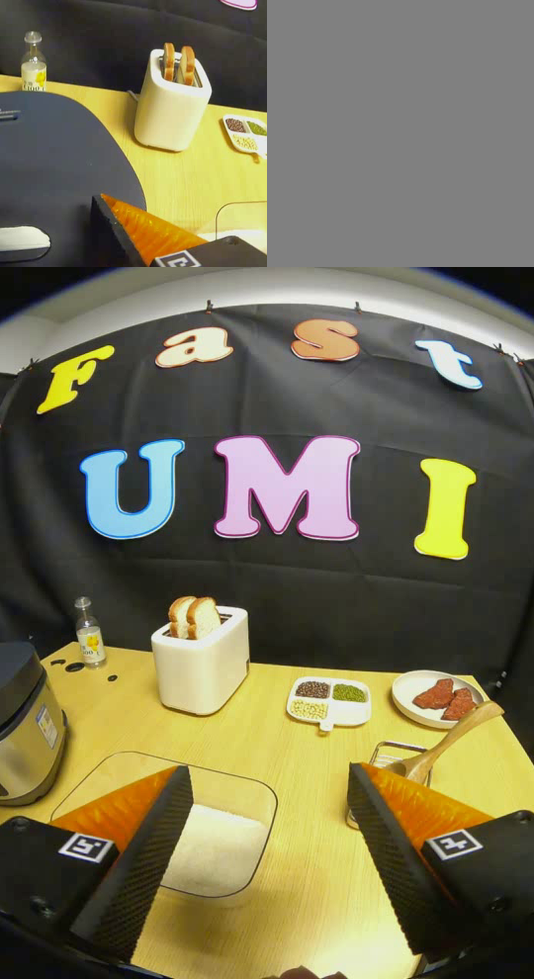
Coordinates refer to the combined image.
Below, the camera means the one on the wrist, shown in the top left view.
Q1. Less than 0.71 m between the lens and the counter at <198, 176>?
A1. yes

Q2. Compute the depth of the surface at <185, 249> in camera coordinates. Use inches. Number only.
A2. 4.0

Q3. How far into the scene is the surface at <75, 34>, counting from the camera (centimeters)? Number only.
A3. 60.8

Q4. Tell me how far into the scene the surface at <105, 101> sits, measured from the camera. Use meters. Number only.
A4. 0.645

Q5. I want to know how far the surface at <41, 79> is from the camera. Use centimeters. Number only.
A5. 55.3

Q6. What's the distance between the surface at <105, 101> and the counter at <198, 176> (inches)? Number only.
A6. 12.9

